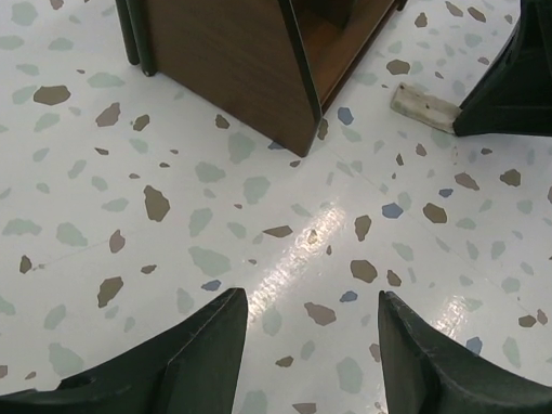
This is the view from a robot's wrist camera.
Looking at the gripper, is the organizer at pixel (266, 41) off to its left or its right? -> left
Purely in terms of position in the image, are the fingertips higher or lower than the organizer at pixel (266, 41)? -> lower
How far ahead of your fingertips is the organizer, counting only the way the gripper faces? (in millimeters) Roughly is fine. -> 138 mm
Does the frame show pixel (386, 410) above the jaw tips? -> no
